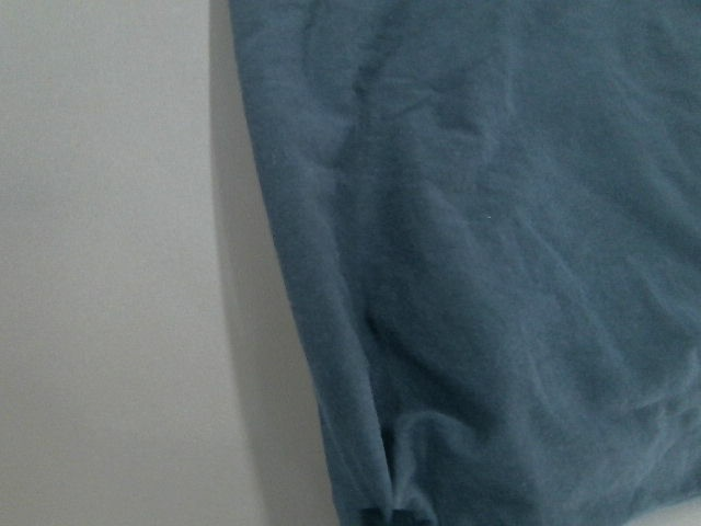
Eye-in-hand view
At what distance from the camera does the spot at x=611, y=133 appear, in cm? 24.1 centimetres
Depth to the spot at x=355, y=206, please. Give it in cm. 19.6 centimetres
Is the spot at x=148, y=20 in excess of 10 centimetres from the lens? yep
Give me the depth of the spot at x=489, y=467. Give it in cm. 17.2 centimetres
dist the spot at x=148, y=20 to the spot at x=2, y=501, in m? 0.183 metres
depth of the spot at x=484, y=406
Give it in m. 0.175 metres
